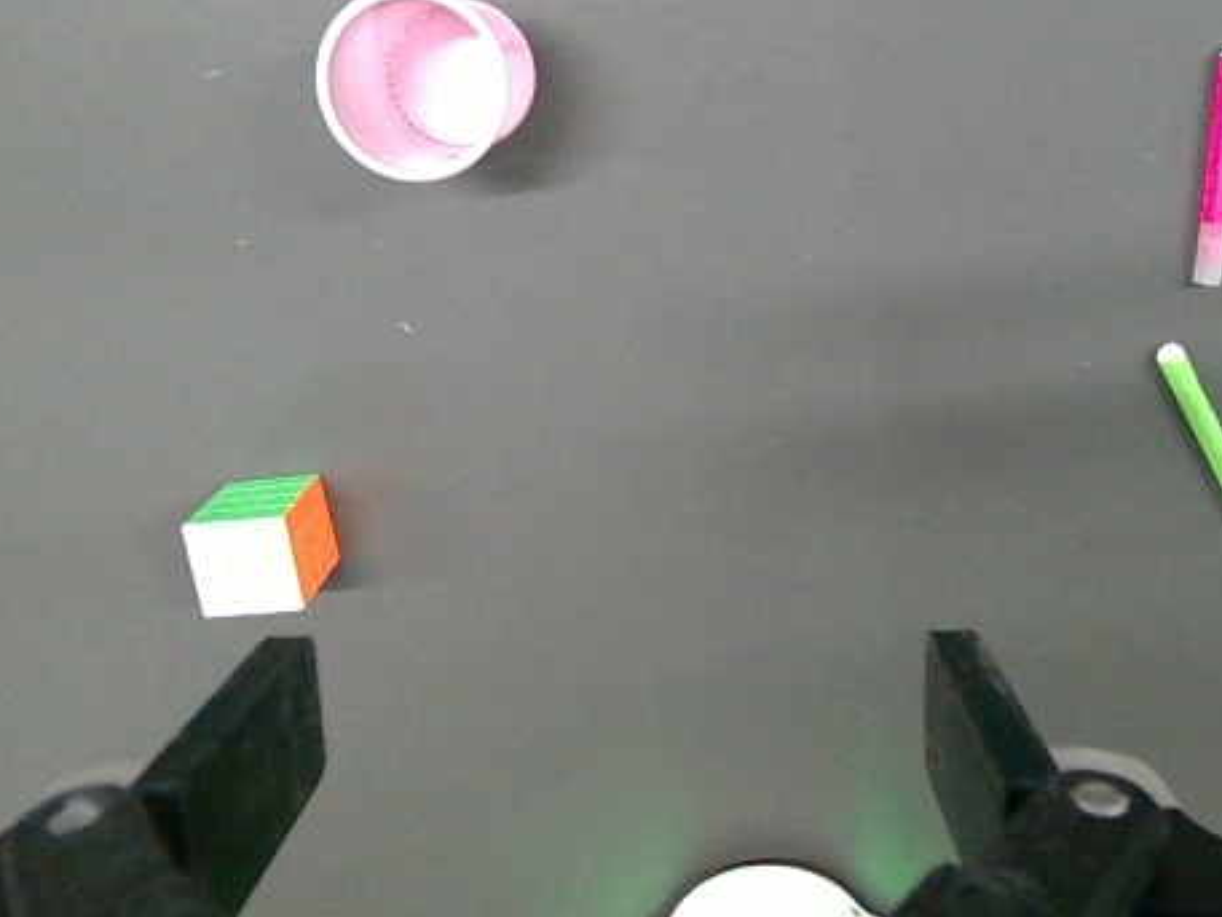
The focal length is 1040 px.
**Question:** If you stood in front of the camera facing into its lens, which hand would be on the side of the cube seen at (x=258, y=545): right or left?
**Answer:** Right.

**Question:** If the robot collected items in top-down order as shown in the photo, which of the pink cup or the cube seen at (x=258, y=545) would be collected later?
**Answer:** The cube.

**Question:** To push the pink cup aside, should the gripper travel along the left or right part of the frame?
**Answer:** Left.

